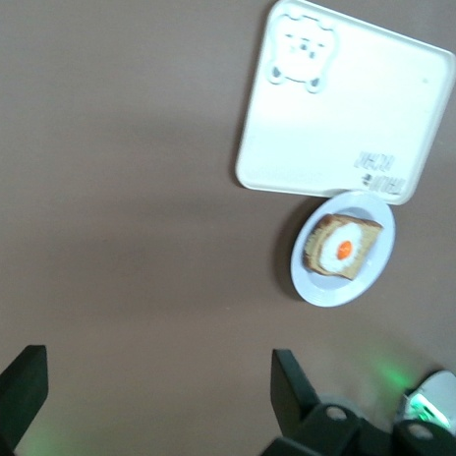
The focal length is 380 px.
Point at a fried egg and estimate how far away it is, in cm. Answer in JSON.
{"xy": [341, 247], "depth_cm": 63.1}
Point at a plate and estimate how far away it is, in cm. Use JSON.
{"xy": [323, 291], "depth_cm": 68.4}
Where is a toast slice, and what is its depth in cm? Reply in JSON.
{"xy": [330, 222], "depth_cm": 61.3}
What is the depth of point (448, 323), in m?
0.91
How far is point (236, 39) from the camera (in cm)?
51.1
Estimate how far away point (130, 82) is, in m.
0.48
